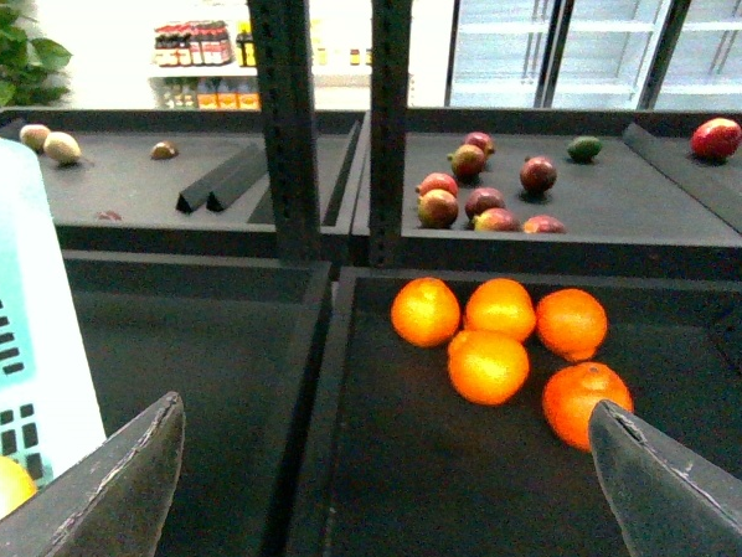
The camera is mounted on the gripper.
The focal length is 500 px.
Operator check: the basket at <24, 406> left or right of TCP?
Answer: Left
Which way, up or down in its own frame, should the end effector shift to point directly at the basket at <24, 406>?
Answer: Down
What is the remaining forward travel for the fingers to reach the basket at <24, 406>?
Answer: 21.0 centimetres
